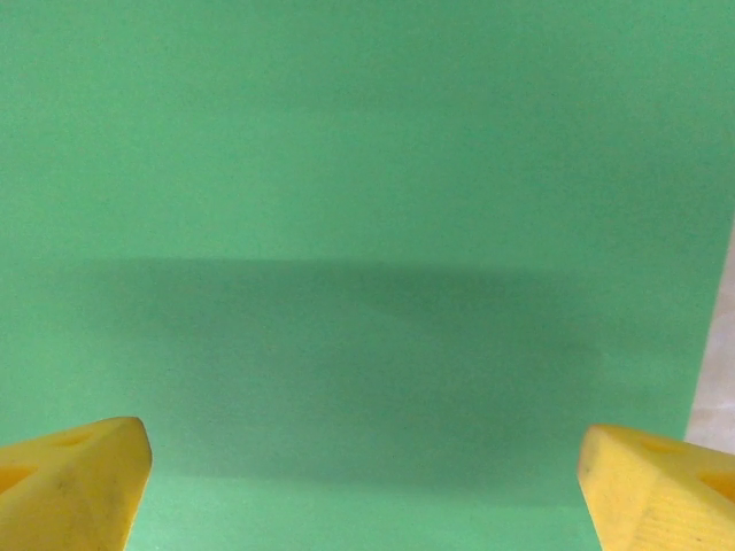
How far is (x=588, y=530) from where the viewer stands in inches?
5.26

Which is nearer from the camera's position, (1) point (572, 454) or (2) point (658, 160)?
(2) point (658, 160)

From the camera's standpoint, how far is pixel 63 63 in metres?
0.094

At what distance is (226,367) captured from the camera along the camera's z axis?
0.118 metres

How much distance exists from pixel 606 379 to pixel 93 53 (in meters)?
0.142

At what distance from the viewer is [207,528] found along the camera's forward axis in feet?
0.454

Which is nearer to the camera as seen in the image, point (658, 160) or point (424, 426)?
point (658, 160)

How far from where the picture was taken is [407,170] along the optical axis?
0.099 metres

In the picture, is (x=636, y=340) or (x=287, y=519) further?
(x=287, y=519)

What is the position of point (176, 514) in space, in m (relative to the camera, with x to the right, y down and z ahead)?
(-0.056, 0.072, 0.137)

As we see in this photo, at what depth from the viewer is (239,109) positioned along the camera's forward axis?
0.315 feet

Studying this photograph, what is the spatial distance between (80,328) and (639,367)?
144 mm

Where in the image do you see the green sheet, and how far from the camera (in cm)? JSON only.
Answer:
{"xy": [368, 172], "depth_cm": 10.0}

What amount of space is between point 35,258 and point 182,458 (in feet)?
0.218

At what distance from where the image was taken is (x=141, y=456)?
0.093m

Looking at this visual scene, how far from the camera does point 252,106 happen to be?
0.314 feet

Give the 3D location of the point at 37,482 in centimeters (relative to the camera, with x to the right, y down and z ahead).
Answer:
(-4.8, 3.0, 6.6)
